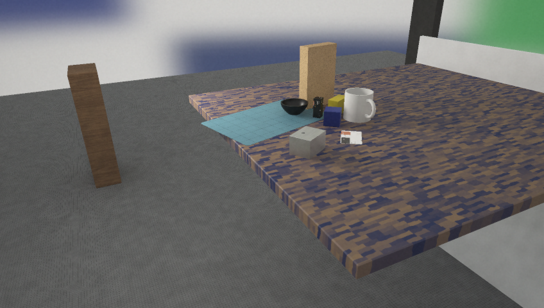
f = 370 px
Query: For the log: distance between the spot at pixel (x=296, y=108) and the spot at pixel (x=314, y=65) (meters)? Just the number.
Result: 0.152
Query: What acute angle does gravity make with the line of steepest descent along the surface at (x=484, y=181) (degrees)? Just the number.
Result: 90
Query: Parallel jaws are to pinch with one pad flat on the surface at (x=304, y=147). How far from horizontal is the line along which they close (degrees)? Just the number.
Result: 0
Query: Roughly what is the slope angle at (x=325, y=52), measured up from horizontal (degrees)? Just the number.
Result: 90
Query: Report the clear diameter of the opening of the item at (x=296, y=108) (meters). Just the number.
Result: 0.076
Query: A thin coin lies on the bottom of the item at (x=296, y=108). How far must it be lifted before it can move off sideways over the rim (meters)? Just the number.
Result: 0.031
